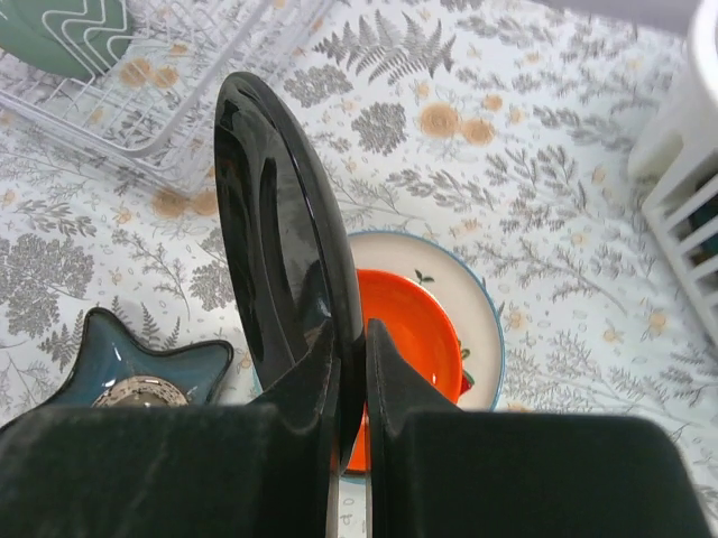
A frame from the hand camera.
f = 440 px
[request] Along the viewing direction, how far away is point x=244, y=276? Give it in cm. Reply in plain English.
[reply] The depth is 22.1 centimetres.
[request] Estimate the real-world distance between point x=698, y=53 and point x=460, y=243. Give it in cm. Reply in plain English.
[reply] 21.1 centimetres or so.
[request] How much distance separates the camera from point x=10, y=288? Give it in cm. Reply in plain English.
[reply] Looks like 44.7 centimetres.
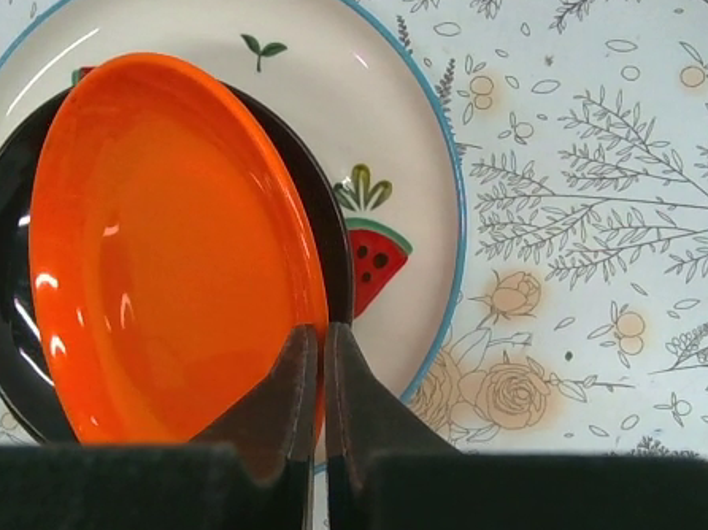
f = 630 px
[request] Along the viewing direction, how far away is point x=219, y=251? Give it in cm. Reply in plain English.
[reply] The depth is 19.1 centimetres.
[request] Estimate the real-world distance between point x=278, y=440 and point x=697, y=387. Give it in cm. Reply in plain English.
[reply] 21.4 centimetres or so.
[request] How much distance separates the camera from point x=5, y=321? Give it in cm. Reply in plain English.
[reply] Looks like 22.7 centimetres.
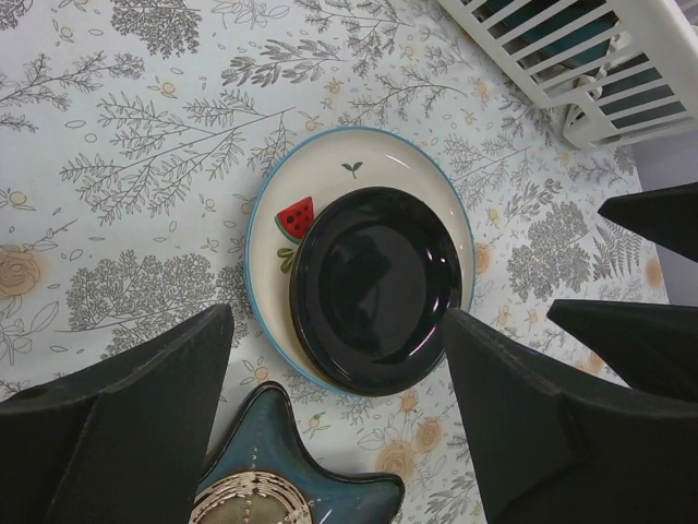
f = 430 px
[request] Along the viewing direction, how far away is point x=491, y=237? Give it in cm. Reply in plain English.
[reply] The depth is 43.0 centimetres.
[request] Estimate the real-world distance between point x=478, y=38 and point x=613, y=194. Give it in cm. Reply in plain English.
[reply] 28.0 centimetres or so.
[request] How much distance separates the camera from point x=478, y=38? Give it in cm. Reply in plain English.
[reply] Looks like 41.6 centimetres.
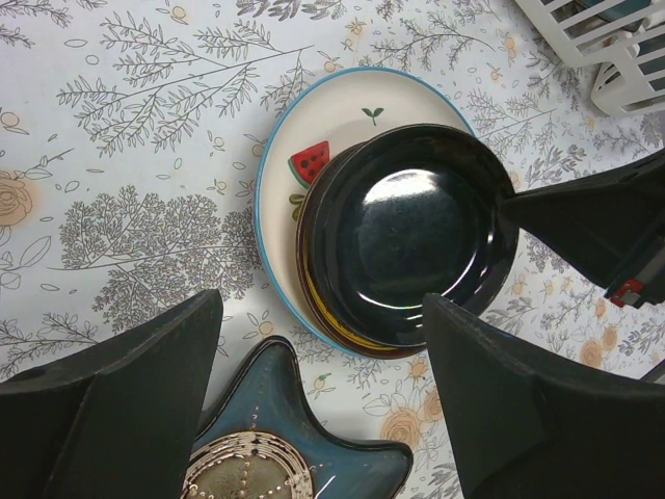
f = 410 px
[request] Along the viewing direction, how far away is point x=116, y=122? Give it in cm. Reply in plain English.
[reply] The depth is 23.7 centimetres.
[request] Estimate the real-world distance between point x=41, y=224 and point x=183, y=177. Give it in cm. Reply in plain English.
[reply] 8.1 centimetres or so.
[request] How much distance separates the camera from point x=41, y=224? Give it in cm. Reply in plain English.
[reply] Looks like 21.9 centimetres.
